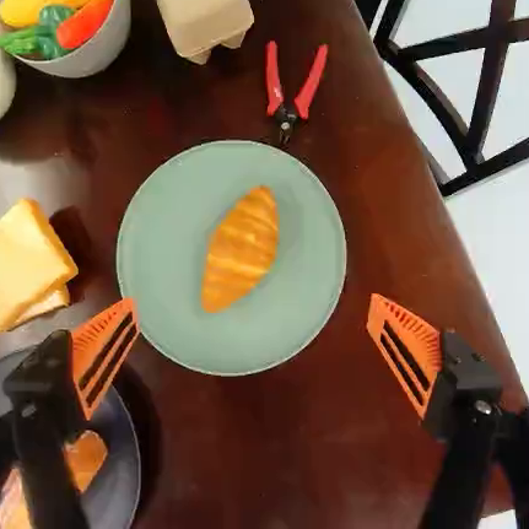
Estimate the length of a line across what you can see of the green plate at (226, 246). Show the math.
Actual span ≈ 25.6 cm
Edge pixels: (180, 154), (284, 361)
Span in pixels = √((284 − 180)² + (361 − 154)²) = 232 px
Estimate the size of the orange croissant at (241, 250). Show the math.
Actual span ≈ 11.6 cm
Edge pixels: (233, 301), (251, 190)
Span in pixels = √((251 − 233)² + (301 − 190)²) = 112 px
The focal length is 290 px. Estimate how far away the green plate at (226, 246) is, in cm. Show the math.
Depth = focal length × actual span ÷ span in pixels = 290 × 25.6 ÷ 232 = 32.0 cm
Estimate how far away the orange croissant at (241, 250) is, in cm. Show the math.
Depth = focal length × actual span ÷ span in pixels = 290 × 11.6 ÷ 112 = 30.0 cm
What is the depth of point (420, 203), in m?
0.31
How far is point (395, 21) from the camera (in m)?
0.52
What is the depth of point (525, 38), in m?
0.37
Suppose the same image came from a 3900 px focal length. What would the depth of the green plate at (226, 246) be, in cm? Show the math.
Depth = focal length × actual span ÷ span in pixels = 3900 × 25.6 ÷ 232 = 430.3 cm
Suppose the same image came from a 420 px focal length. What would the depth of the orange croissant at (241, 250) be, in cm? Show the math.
Depth = focal length × actual span ÷ span in pixels = 420 × 11.6 ÷ 112 = 43.5 cm
